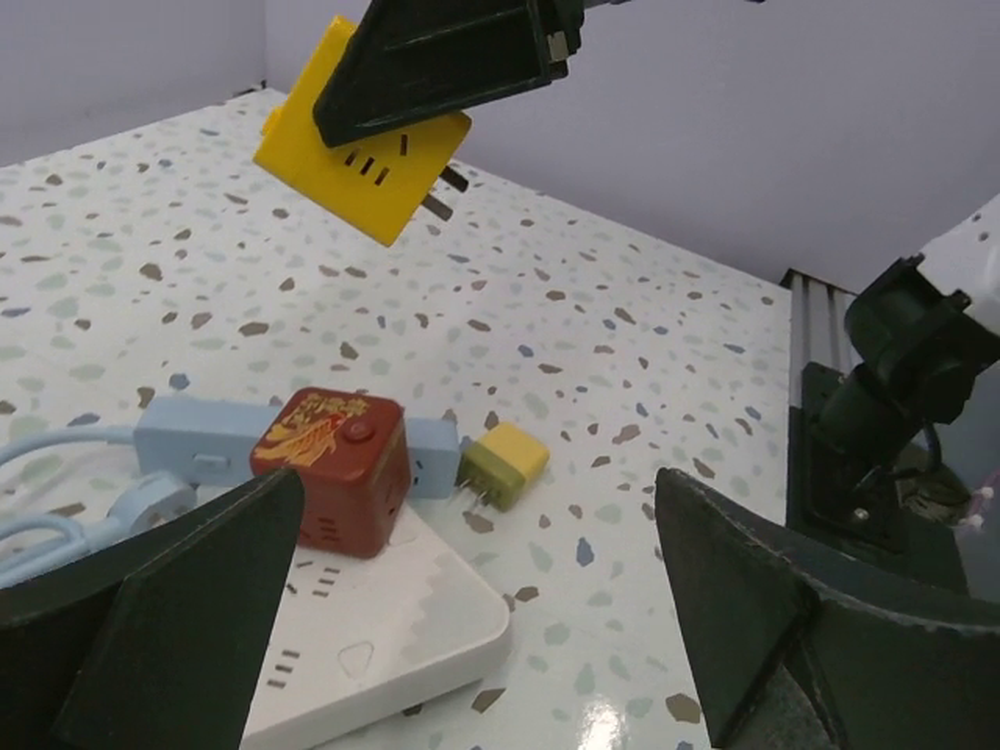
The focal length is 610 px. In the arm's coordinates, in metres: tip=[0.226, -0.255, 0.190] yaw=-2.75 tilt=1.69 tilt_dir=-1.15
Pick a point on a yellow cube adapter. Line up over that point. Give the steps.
Yellow cube adapter: at (505, 460)
Spot straight below the gripper: (408, 744)
Gap right in the picture ≈ 0.040 m
Gap up in the picture ≈ 0.151 m
Picture right, in the arm's axes = (cos(yaw), sin(yaw)) = (cos(-2.75), sin(-2.75)) = (-0.924, -0.382)
Picture up, in the arm's axes = (-sin(yaw), cos(yaw)) = (0.382, -0.924)
Move = gap right × picture right + gap up × picture up = 0.040 × (-0.924, -0.382) + 0.151 × (0.382, -0.924) = (0.021, -0.155) m
Goal = tip + move = (0.226, -0.255) + (0.021, -0.155) = (0.247, -0.410) m
Length of the move = √(0.021² + (-0.155)²) = 0.156 m
Already lined up (within 0.02 m)? 0.156 ≥ 0.02, so no
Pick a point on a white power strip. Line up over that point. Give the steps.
White power strip: at (391, 632)
Spot straight below the gripper: (408, 744)
Gap right in the picture ≈ -0.014 m
Gap up in the picture ≈ 0.031 m
Picture right, in the arm's axes = (cos(yaw), sin(yaw)) = (cos(-2.75), sin(-2.75)) = (-0.924, -0.382)
Picture up, in the arm's axes = (-sin(yaw), cos(yaw)) = (0.382, -0.924)
Move = gap right × picture right + gap up × picture up = -0.014 × (-0.924, -0.382) + 0.031 × (0.382, -0.924) = (0.025, -0.023) m
Goal = tip + move = (0.226, -0.255) + (0.025, -0.023) = (0.251, -0.278) m
Length of the move = √(0.025² + (-0.023)²) = 0.034 m
Already lined up (within 0.02 m)? 0.034 ≥ 0.02, so no
